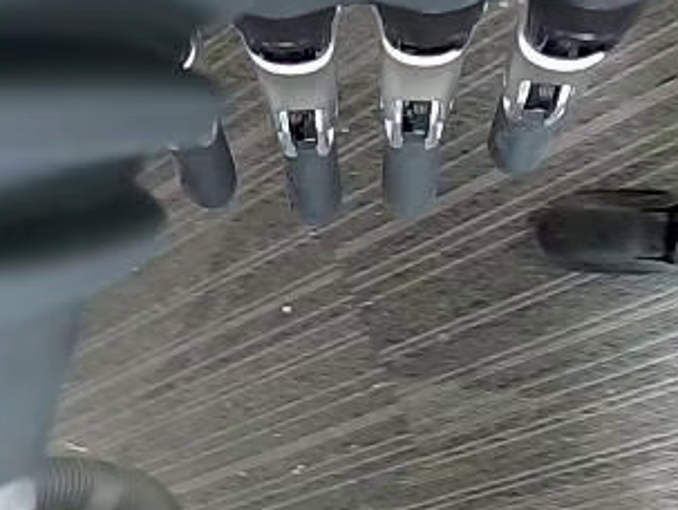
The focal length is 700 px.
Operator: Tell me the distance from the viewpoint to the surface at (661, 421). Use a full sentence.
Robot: From the viewpoint of this photo, the surface at (661, 421) is 59.6 centimeters away.
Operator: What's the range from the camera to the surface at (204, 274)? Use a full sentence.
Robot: The surface at (204, 274) appears at a camera distance of 73.6 centimeters.
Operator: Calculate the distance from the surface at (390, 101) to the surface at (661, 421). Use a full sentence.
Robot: The actual distance between the surface at (390, 101) and the surface at (661, 421) is close to 52.3 centimeters.
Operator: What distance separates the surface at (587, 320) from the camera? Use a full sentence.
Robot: The z-distance from the camera to the surface at (587, 320) is 60.8 centimeters.
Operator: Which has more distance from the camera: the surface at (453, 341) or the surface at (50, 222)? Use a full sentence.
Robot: Of the two, the surface at (50, 222) and the surface at (453, 341), the farther is the surface at (453, 341).
